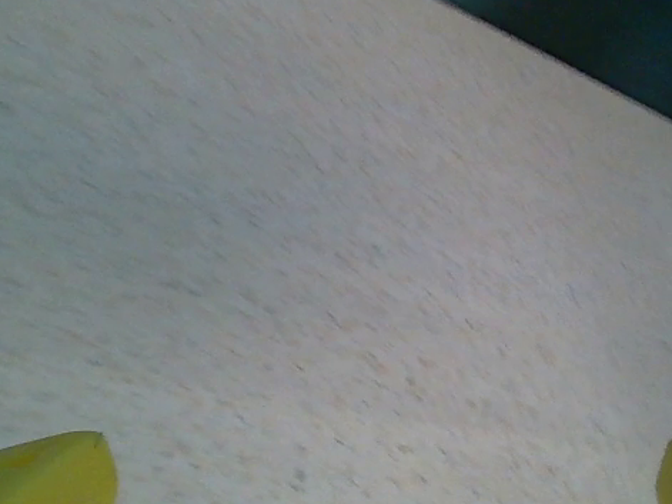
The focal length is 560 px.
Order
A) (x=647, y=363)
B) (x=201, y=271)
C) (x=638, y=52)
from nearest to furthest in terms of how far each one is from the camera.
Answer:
(x=201, y=271) → (x=647, y=363) → (x=638, y=52)

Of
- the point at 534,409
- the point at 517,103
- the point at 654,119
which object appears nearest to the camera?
the point at 534,409

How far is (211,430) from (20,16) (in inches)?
9.53

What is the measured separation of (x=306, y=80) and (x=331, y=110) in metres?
0.03

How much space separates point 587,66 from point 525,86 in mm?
103

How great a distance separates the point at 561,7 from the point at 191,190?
0.39 m

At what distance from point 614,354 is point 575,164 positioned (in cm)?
17.5

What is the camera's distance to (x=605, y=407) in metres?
0.38

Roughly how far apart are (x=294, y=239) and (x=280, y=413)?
10.0 cm

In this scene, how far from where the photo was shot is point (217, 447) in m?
0.26

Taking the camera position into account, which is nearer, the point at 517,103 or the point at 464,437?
the point at 464,437

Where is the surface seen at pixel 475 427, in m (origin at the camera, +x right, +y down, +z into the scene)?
(0.084, 0.105, 0.326)

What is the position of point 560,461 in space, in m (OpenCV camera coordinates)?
(0.143, 0.134, 0.342)

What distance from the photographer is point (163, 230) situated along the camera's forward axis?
295mm

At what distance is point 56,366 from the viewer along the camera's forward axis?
0.25 meters

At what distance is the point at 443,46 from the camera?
0.47m

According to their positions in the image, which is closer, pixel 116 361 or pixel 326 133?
pixel 116 361

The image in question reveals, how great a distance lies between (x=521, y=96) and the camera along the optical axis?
1.600 feet

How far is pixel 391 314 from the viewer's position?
0.33 m

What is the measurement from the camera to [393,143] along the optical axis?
0.39 metres

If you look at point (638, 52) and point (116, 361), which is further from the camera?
point (638, 52)

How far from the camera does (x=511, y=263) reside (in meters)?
0.40

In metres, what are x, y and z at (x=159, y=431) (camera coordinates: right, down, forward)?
(-0.080, 0.081, 0.255)
